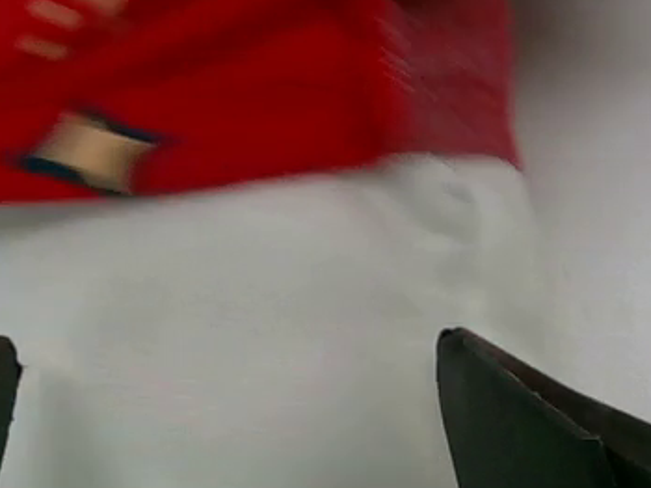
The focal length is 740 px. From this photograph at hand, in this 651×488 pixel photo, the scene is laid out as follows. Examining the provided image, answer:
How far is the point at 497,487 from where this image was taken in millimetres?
116

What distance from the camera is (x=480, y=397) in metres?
0.124

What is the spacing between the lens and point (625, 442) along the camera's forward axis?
0.090 m

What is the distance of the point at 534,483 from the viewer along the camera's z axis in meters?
0.102

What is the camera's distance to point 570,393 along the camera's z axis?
0.110m

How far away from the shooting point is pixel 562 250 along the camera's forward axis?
30.0cm

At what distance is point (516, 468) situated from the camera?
10.9cm

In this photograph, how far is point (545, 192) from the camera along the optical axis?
0.309 metres
